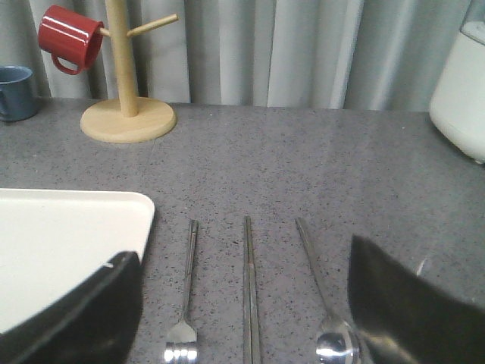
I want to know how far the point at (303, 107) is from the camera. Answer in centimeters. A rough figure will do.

Approx. 70 centimeters.

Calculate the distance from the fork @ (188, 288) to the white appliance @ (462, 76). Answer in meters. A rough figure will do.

Approx. 0.48 meters.

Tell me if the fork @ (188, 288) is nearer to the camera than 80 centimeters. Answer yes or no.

Yes.

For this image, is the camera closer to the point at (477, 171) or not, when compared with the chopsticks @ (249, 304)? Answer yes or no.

No.

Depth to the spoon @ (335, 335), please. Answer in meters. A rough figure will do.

Approx. 0.32 meters.

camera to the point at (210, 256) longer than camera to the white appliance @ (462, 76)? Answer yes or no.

No.

